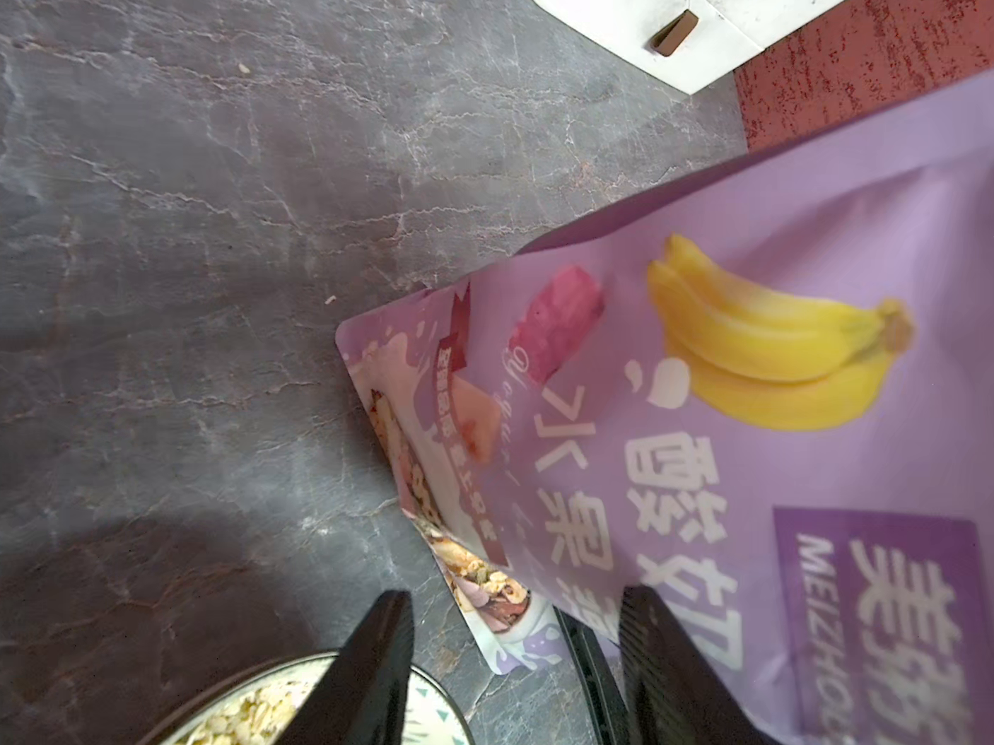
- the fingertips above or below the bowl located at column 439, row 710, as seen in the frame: Above
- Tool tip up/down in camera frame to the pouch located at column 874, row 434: Up
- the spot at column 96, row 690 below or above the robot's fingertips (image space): Below
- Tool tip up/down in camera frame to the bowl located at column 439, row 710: Down
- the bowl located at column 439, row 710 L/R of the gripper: Left
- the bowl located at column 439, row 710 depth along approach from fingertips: 2.0 cm
